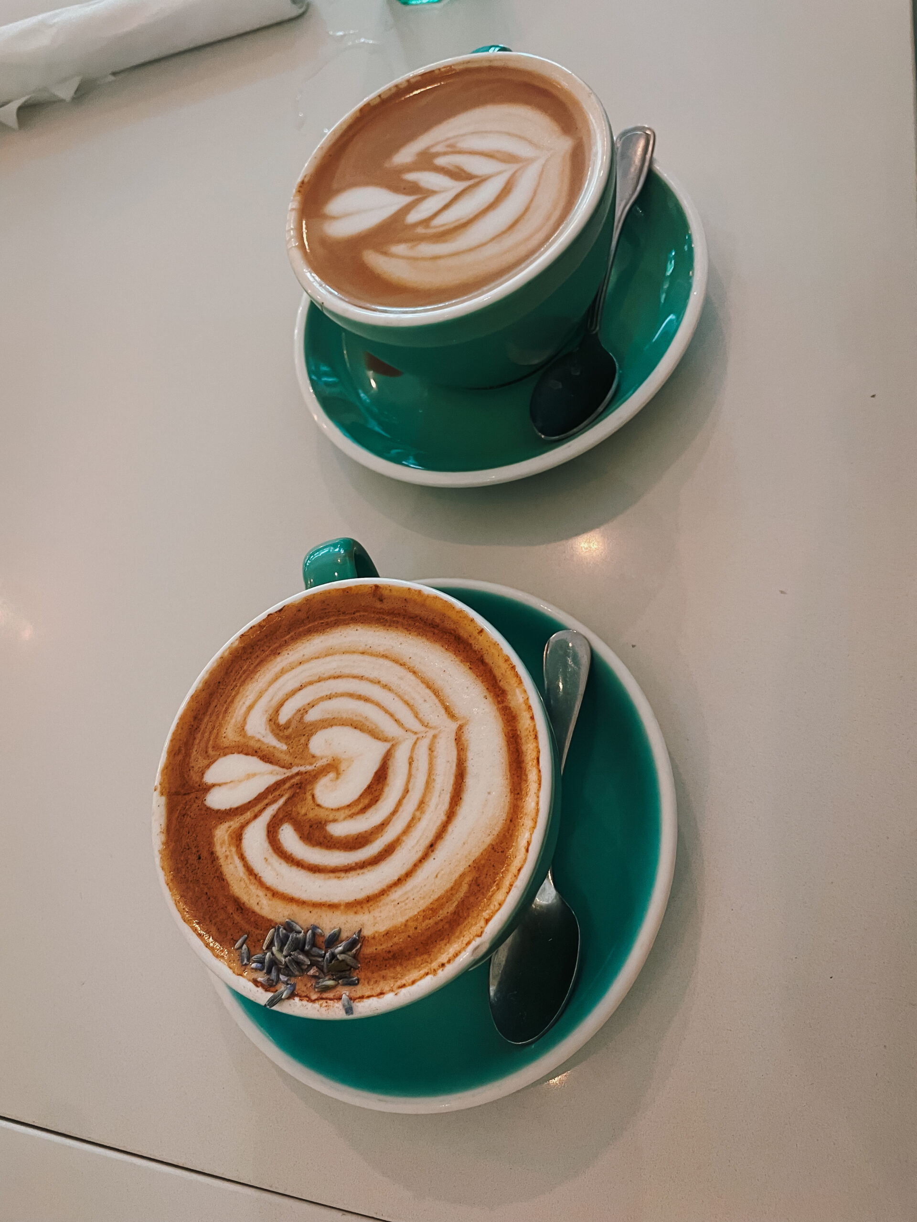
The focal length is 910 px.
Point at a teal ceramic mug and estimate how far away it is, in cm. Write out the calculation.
Location: (535, 862)
Edges: (351, 539), (377, 1012)
Size in pixels = √((377 − 351)² + (1012 − 539)²) = 474 px
Real size ≈ 12.7 cm
Distance = focal length × real size ÷ size in pixels = 910 × 12.7 ÷ 474 = 24.4 cm
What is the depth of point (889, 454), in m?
0.31
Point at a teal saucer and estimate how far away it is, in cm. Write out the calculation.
Location: (584, 873)
Edges: (390, 1111), (647, 704)
Size in pixels = √((647 − 390)² + (1111 − 704)²) = 481 px
Real size ≈ 14.1 cm
Distance = focal length × real size ÷ size in pixels = 910 × 14.1 ÷ 481 = 26.7 cm
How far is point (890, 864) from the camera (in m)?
0.27
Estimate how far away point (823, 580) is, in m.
0.30
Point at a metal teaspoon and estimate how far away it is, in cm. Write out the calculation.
Location: (548, 917)
Edges: (526, 1041), (570, 631)
Size in pixels = √((570 − 526)² + (1041 − 631)²) = 412 px
Real size ≈ 12.0 cm
Distance = focal length × real size ÷ size in pixels = 910 × 12.0 ÷ 412 = 26.5 cm
